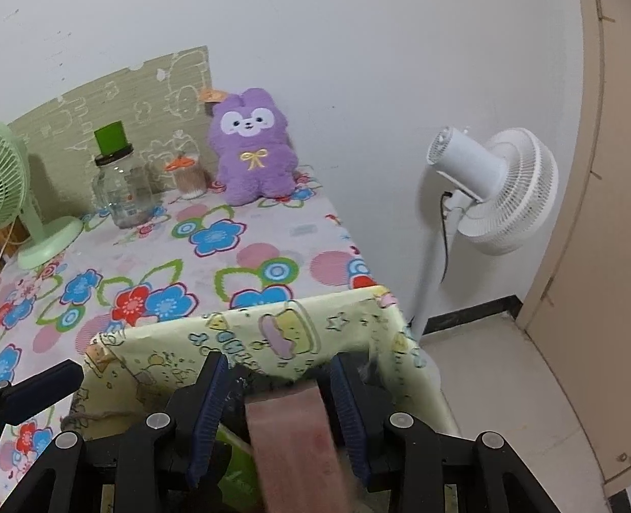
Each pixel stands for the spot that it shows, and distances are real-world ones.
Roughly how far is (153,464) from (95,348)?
14.3cm

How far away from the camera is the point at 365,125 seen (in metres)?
0.626

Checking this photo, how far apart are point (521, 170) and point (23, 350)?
852 mm

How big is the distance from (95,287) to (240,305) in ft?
0.752

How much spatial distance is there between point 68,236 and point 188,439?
60.8cm

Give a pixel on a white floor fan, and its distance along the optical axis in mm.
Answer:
(495, 188), 538 mm

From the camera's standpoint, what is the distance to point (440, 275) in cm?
76.5

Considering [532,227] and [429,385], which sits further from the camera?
[532,227]

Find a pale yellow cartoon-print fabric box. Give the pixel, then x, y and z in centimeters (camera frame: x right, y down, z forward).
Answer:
(261, 330), at (-3.2, 4.4, 18.1)

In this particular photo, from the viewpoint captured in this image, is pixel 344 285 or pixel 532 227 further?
pixel 532 227

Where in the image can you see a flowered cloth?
(180, 259)

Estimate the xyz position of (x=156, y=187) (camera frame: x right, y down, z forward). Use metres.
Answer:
(-0.331, -0.153, 0.593)

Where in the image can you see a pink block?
(302, 473)

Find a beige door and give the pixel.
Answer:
(627,188)

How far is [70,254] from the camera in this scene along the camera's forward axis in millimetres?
433

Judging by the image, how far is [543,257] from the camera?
0.963 metres

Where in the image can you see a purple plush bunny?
[253,147]

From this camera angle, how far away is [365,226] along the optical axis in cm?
77.6

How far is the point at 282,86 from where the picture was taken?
0.544 m

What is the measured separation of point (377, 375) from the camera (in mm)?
185

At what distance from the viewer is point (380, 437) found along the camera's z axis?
71 mm

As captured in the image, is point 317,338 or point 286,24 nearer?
point 317,338

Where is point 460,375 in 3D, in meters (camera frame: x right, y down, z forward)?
(0.539, 0.415, 0.989)
